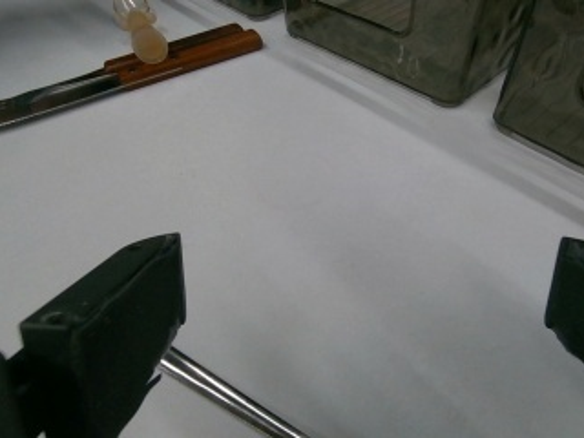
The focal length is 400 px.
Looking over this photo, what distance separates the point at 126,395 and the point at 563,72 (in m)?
0.193

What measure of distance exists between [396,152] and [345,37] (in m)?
0.096

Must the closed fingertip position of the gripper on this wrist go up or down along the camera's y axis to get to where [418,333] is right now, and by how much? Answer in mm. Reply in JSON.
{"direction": "down", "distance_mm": 32}

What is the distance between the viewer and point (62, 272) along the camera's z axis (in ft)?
0.578

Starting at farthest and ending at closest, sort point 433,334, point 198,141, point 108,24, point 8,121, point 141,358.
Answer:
1. point 108,24
2. point 8,121
3. point 198,141
4. point 433,334
5. point 141,358

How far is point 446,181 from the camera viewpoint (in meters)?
0.181

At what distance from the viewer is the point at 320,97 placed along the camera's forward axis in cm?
23.6

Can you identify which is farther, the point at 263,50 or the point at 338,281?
the point at 263,50

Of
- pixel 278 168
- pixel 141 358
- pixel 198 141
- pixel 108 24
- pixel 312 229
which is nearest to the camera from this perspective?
pixel 141 358

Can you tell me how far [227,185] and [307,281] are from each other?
0.228 ft

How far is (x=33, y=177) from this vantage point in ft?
0.721

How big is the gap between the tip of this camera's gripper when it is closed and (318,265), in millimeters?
51

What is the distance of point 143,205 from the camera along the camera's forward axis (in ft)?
0.643

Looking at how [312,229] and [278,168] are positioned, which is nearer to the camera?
[312,229]

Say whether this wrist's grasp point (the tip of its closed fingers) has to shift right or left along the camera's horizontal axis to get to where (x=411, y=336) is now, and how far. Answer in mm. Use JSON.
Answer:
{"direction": "right", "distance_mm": 24}

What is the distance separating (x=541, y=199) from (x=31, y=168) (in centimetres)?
25.9

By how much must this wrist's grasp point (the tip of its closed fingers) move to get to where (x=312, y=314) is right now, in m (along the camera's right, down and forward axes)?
(-0.010, 0.027, 0.037)

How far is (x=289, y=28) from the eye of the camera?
0.286 meters

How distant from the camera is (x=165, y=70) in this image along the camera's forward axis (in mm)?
264

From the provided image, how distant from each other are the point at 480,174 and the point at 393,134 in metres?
0.050

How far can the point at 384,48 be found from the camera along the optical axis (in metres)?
0.228

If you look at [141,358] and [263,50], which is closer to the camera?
[141,358]

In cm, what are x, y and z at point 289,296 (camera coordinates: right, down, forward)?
(-0.1, 3.0, 15.4)

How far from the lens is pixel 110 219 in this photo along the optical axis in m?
0.193

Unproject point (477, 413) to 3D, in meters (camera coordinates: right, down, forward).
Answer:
(0.058, 0.061, 0.119)

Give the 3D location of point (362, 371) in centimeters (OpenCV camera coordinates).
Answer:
(2.4, 5.2, 13.2)
